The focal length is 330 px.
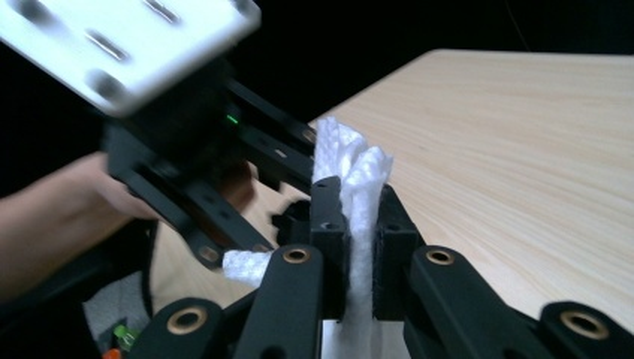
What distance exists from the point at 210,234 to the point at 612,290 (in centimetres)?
23.9

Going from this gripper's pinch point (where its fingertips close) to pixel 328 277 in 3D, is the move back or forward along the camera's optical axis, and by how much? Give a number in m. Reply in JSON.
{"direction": "back", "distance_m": 0.034}

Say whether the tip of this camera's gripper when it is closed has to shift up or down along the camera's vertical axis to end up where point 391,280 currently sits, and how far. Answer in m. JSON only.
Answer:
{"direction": "down", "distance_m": 0.017}

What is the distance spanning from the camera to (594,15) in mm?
1235

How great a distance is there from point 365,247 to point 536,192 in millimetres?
260

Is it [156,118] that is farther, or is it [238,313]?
[156,118]

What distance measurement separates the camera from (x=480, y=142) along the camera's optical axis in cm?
35.6

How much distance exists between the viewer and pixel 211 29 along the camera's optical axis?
113 mm

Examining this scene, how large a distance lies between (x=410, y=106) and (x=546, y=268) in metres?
0.31

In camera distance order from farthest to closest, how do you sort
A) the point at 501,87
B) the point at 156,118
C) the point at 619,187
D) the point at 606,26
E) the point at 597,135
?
1. the point at 606,26
2. the point at 501,87
3. the point at 597,135
4. the point at 619,187
5. the point at 156,118

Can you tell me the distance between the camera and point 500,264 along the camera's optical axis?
238 mm

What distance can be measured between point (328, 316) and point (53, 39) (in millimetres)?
119

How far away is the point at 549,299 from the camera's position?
0.21 meters

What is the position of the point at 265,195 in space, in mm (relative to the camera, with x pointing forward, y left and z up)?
(429, 67, -21)

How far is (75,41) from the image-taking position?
4.12 inches

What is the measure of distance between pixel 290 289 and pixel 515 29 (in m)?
1.50

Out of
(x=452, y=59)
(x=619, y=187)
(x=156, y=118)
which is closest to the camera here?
(x=156, y=118)

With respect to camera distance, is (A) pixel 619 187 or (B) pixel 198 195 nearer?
(B) pixel 198 195

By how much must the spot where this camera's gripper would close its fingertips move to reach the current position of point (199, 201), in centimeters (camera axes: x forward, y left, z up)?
(3.2, 6.1, -0.3)

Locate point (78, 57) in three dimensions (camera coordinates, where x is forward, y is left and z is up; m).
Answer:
(0.104, 0.076, 0.039)

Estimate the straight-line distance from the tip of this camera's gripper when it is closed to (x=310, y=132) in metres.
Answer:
0.06

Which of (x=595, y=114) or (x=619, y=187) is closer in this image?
(x=619, y=187)

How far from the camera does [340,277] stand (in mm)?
78

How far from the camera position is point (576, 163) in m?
0.28

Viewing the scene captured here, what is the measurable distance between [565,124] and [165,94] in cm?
37.4

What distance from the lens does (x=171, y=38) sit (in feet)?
0.36

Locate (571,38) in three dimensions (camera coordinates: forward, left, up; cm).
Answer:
(128.0, -101.3, 56.0)
